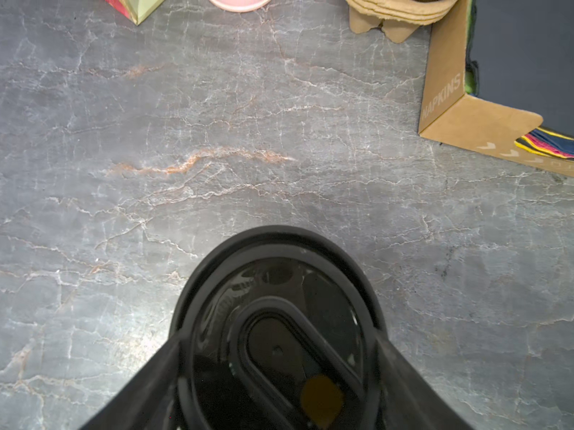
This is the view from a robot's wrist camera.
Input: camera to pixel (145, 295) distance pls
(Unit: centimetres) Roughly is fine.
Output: 20 cm
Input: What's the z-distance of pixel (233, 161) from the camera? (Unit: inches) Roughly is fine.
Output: 9 in
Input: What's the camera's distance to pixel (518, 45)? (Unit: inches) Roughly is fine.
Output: 8 in
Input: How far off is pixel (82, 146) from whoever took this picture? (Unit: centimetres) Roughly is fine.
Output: 22 cm
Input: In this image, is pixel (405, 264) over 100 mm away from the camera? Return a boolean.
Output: true
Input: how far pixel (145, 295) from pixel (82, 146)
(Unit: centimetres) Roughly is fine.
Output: 15 cm
